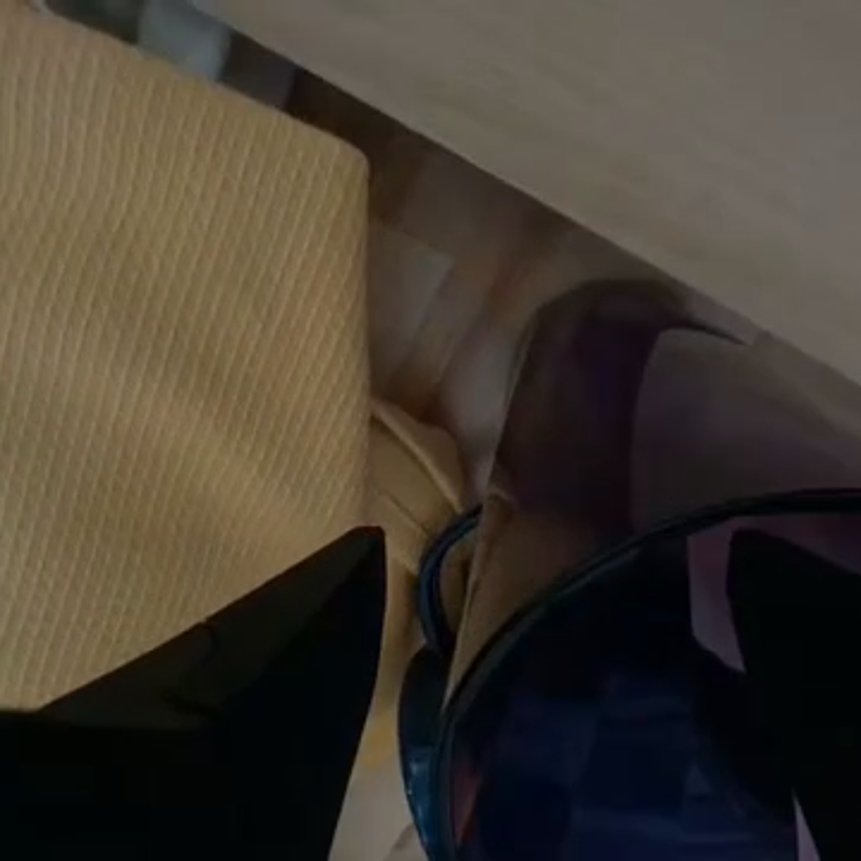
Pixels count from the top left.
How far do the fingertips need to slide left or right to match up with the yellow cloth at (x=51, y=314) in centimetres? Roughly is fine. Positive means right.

-11

